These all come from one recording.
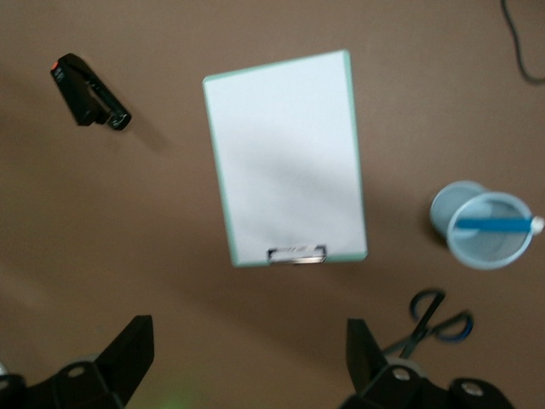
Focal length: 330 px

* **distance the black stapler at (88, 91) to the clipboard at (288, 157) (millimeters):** 317
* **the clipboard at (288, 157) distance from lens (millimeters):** 507
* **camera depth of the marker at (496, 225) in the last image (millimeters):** 390
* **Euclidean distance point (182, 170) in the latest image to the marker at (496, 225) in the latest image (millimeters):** 457
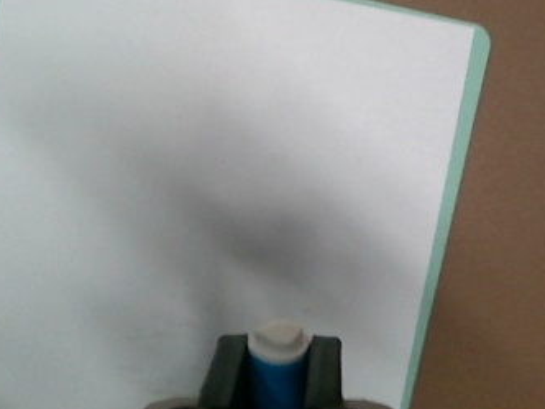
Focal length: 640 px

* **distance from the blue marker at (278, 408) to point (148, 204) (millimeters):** 156
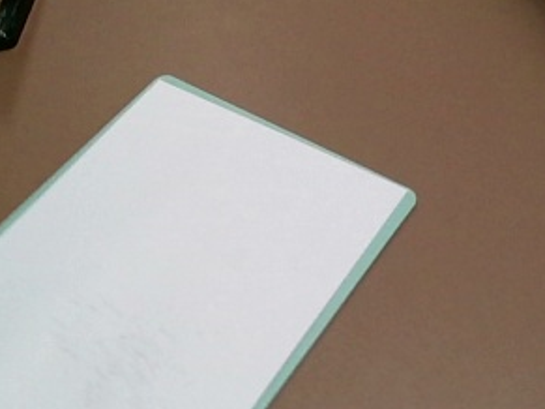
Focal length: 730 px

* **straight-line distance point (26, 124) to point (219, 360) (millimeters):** 249
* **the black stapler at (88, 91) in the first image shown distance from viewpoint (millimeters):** 492
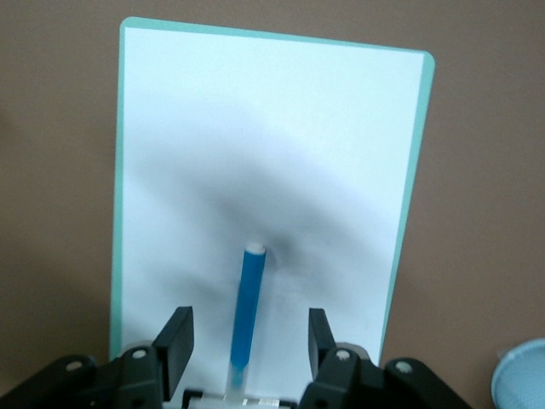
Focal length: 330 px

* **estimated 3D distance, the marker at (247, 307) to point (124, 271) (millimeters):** 102
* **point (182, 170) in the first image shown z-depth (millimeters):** 549
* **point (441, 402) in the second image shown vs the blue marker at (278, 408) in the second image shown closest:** blue marker at (278, 408) in the second image shown
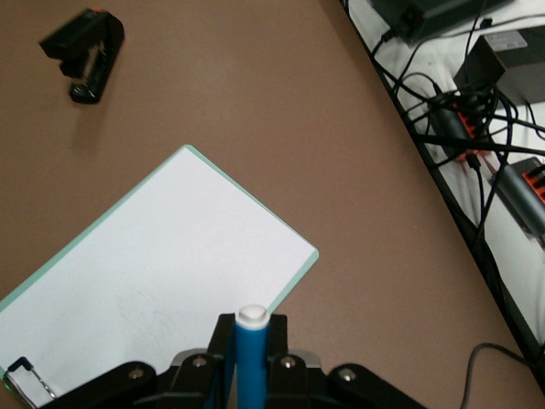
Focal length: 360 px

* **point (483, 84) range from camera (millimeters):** 441
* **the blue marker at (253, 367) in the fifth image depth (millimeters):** 147
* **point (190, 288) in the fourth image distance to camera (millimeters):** 261
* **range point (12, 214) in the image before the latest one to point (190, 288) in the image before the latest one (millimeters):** 149
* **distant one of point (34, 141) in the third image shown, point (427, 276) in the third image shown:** point (34, 141) in the third image shown
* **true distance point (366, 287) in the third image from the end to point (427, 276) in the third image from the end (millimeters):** 36
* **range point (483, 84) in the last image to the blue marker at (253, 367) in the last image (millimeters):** 458
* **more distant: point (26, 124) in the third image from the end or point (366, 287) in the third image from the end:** point (26, 124) in the third image from the end
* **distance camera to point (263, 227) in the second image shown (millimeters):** 295
